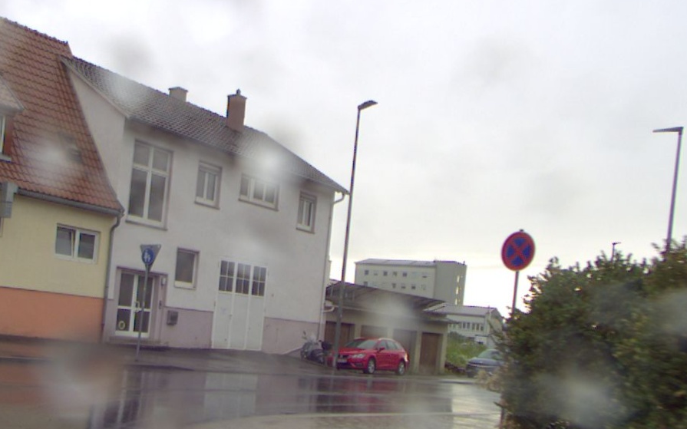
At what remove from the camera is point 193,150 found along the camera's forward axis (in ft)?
84.2

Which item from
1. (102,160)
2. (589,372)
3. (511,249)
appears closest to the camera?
(589,372)

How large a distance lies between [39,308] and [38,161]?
4.14 m

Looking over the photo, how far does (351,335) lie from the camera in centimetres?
3466

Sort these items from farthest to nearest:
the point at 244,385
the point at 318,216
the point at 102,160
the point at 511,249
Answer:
1. the point at 318,216
2. the point at 244,385
3. the point at 102,160
4. the point at 511,249

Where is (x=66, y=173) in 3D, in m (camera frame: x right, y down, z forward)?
(-8.14, -1.22, 21.66)

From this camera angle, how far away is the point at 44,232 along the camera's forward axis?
2045 centimetres

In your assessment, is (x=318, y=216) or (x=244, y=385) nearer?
(x=244, y=385)

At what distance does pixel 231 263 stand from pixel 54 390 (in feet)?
28.0

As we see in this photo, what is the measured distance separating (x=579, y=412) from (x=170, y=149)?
18.4 metres

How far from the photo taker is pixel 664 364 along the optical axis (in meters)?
5.27

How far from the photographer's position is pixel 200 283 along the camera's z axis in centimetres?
2580

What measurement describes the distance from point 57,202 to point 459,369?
28.3 m

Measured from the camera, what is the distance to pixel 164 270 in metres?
24.4

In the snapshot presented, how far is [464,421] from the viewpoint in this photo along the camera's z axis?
15298 mm

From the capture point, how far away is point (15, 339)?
18786mm

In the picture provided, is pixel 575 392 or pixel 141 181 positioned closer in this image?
pixel 575 392

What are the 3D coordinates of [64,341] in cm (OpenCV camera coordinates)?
(-794, 345, 2056)

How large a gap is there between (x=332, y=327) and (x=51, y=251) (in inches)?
615

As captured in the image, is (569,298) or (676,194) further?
(676,194)

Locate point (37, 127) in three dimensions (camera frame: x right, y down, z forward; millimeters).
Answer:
(-9135, -2620, 22018)

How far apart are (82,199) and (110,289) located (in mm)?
2883

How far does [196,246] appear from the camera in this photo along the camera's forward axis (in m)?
25.6
